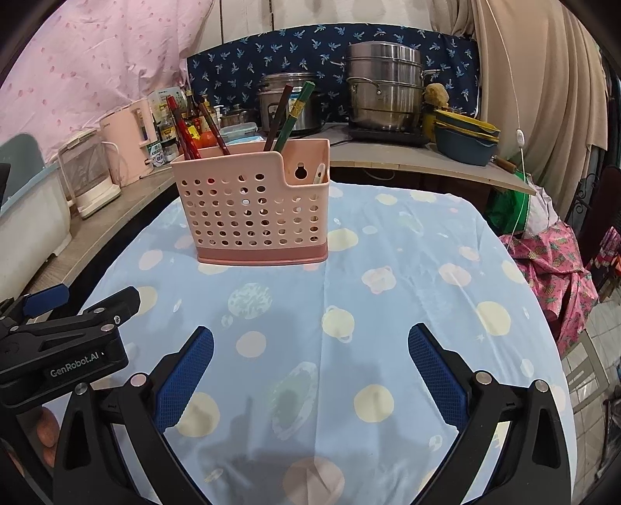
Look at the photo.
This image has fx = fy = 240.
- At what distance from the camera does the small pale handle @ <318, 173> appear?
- 28.7 cm
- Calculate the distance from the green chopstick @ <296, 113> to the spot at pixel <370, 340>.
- 22.6 cm
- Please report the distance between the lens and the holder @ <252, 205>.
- 25.6 cm
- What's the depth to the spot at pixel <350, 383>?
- 18.6 cm
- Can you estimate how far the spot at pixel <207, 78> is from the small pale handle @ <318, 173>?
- 116.2 cm
